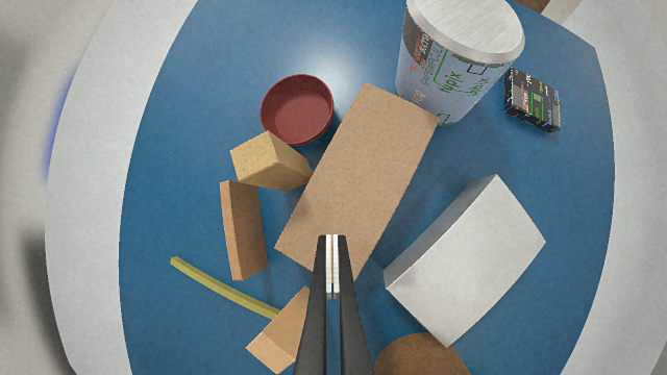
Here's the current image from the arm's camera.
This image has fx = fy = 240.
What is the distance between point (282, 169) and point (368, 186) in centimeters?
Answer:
6
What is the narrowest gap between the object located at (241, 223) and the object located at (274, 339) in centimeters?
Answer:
4
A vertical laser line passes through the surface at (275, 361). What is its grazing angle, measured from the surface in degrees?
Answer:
90
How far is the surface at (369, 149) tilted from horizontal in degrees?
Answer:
0
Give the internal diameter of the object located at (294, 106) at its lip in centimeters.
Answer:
6
